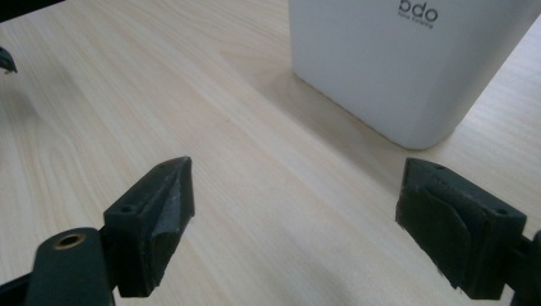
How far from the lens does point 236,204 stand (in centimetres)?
18.3

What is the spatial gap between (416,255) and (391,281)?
0.072ft

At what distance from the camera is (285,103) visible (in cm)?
23.7

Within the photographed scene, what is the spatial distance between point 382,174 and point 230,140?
0.113m

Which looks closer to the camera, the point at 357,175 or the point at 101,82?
the point at 357,175

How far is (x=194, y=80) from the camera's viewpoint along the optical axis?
0.866 feet

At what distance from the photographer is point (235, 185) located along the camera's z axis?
0.629 ft

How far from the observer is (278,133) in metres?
0.218

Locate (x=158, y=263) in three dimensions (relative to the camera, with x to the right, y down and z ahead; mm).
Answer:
(-29, 29, 72)

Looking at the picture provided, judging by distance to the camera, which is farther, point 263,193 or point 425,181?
point 263,193

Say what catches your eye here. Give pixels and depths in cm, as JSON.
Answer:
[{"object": "white holder", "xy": [408, 63], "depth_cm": 15.3}]

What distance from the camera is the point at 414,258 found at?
156 millimetres

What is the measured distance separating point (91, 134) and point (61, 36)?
19.4 cm

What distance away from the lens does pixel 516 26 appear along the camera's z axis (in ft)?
0.410

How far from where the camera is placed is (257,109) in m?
0.236

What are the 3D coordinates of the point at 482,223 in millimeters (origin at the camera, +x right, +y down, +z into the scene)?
(50, 17, 65)

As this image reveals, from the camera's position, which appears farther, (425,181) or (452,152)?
(452,152)

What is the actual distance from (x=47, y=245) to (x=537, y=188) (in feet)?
0.815
